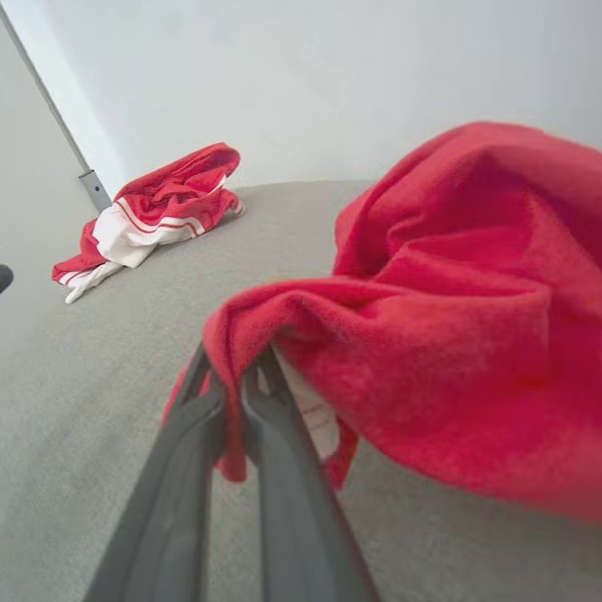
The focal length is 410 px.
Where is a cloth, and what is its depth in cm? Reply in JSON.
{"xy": [172, 203], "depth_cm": 45.4}
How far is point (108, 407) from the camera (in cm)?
28.9
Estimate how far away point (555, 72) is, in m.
0.41
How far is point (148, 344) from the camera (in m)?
0.33
